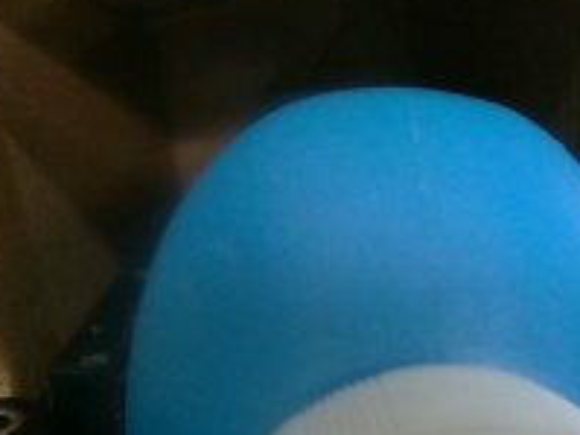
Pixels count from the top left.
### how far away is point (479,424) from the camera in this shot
Estimated at 0.053 meters.

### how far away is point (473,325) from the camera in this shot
Estimated at 0.066 meters.

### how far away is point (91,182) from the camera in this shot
Estimated at 0.127 meters.

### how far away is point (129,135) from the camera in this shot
Estimated at 0.176 meters.

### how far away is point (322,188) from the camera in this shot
Estimated at 0.069 meters.

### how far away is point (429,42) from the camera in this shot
Estimated at 0.206 meters.

